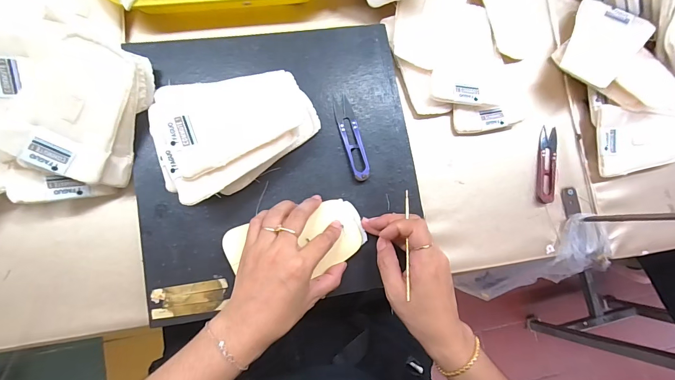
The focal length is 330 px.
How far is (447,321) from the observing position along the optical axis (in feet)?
1.026

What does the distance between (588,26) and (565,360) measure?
1176mm

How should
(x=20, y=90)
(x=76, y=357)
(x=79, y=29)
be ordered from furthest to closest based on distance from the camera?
1. (x=76, y=357)
2. (x=79, y=29)
3. (x=20, y=90)

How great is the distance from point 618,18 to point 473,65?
0.661ft

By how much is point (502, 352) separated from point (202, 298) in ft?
3.749

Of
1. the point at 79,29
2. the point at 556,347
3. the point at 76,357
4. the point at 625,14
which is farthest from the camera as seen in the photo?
the point at 556,347

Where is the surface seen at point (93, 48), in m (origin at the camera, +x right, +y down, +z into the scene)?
(-0.223, -0.130, 0.303)

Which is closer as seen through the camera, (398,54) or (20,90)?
(20,90)

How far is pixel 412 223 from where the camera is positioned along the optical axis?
306 millimetres

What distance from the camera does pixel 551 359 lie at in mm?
1148

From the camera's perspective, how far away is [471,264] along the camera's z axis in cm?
40.8

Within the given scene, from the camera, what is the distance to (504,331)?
1.149m

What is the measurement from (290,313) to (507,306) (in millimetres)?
1107

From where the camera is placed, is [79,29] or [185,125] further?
[79,29]

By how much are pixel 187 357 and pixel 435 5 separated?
0.460m

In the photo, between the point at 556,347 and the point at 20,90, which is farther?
the point at 556,347

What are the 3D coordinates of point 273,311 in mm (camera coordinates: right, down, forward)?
(-55, 104, 285)

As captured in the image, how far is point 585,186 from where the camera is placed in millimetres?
433

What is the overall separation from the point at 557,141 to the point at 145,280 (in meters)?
0.518

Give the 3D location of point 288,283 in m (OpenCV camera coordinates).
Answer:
(-0.043, 0.081, 0.289)

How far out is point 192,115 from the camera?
0.312 m

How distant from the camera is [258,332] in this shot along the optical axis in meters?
0.283

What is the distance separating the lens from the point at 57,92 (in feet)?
0.996
